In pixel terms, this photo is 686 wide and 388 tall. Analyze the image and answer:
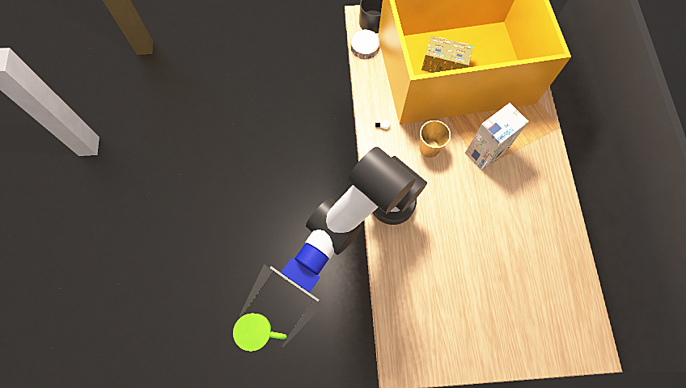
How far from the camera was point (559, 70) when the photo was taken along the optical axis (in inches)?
48.75

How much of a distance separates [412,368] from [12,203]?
81.01 inches

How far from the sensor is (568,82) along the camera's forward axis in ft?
5.261

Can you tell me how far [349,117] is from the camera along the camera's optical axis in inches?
95.79

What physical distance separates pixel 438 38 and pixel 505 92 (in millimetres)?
245

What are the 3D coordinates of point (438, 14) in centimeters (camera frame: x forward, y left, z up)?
(139.7, -27.2, 51.5)

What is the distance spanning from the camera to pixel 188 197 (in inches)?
89.70

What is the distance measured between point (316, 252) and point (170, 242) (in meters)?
1.323

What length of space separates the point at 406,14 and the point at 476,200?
556 mm

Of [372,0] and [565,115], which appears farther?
[565,115]

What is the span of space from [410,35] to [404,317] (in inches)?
32.41

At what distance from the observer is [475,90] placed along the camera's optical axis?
1256 mm

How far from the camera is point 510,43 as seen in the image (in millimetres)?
1459

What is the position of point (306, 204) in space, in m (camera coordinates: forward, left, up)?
(2.273, 0.171, -0.051)

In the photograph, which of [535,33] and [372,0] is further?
[372,0]

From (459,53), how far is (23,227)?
2.047m

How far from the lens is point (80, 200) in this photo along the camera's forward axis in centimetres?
226.7

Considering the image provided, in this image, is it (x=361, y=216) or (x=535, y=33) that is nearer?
(x=361, y=216)

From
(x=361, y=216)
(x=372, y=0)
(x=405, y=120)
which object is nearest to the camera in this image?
(x=361, y=216)

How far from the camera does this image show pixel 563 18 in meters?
1.608

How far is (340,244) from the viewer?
3.602 feet

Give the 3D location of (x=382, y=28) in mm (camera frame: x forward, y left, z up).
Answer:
(1386, -111, 469)

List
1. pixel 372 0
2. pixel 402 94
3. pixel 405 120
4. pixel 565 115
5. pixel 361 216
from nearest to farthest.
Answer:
pixel 361 216, pixel 402 94, pixel 405 120, pixel 372 0, pixel 565 115
